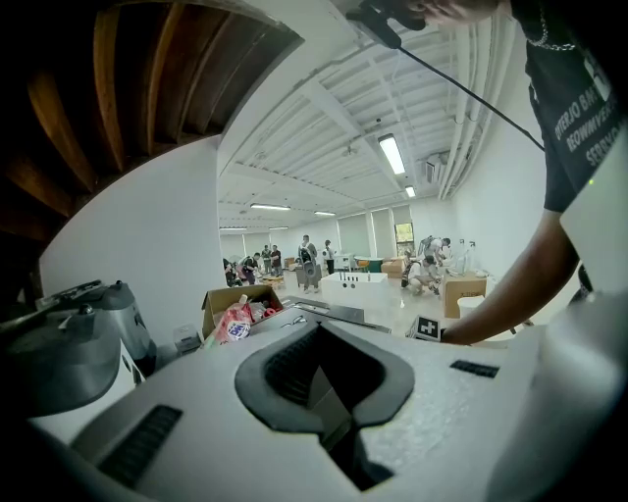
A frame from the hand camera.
Query: For the surface at (319, 139) and the surface at (300, 183), whose distance to the camera is larger?
Result: surface at (300, 183)
Query: Along the viewing direction, how far away is the surface at (326, 181) (feet)?
Result: 11
Query: Farther one, the surface at (386, 196) or the surface at (239, 136)?
Result: surface at (386, 196)
Query: I want to know how far the surface at (417, 239) is from the camera. (Unit: feet)
Result: 14
Query: what is distance of the surface at (431, 225) to the camera
(Unit: feet)
Result: 13
Query: What is the true 3D distance from the surface at (300, 183) to the surface at (319, 139) (feet)?
Result: 5
Query: Please estimate how far the surface at (239, 136) lies from the surface at (326, 181). (Unit: feet)
Result: 8
